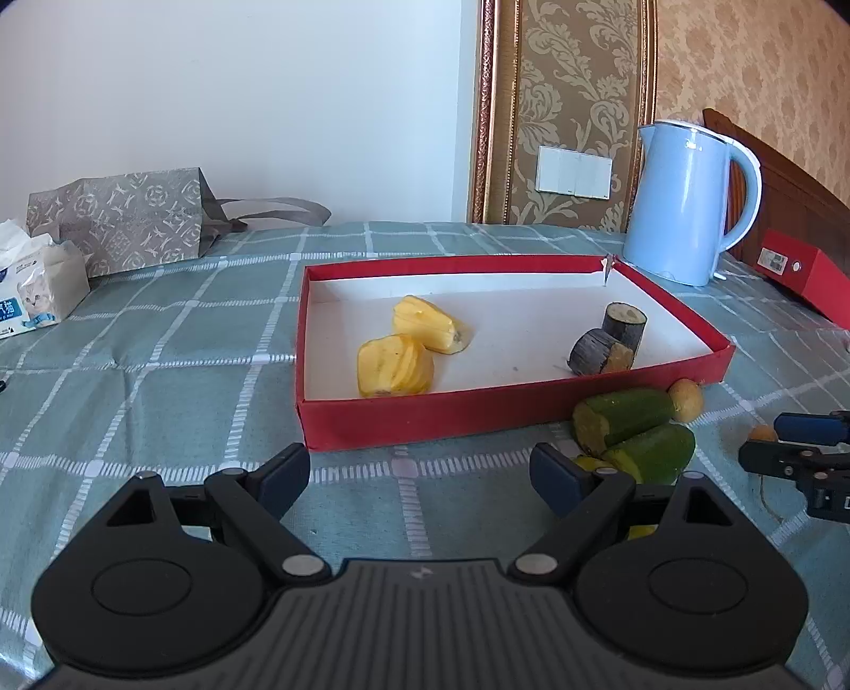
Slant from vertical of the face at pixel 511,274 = 26 degrees
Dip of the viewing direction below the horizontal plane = 31 degrees
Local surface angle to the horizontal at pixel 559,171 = 88 degrees
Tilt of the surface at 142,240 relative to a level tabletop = 60 degrees
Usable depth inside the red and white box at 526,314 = 3.2 cm
